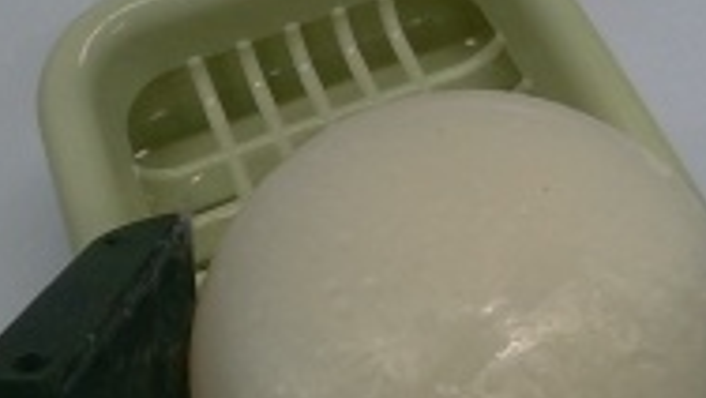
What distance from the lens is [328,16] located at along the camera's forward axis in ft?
0.471

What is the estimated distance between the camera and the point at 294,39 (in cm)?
14.3

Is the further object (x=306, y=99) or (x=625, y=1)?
(x=625, y=1)

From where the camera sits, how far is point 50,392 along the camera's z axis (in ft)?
0.212

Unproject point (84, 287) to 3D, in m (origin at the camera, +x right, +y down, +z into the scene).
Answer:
(-0.026, 0.009, 0.080)

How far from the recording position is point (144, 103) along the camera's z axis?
14.0 cm

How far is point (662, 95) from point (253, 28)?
0.262 feet

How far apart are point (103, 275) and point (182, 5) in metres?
0.065

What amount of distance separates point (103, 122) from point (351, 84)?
0.042 metres

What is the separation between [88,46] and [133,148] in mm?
18

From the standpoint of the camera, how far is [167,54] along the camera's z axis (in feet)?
0.452

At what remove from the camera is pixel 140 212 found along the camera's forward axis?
126 mm

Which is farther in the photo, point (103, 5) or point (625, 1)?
point (625, 1)

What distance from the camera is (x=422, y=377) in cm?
7.0

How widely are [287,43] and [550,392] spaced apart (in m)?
0.091

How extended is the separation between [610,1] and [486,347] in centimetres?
11.8

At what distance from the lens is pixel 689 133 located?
154 mm

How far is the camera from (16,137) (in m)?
0.161

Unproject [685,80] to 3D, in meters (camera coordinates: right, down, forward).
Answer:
(0.066, -0.023, 0.158)

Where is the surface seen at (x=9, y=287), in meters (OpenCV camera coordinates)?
(-0.061, 0.016, 0.148)
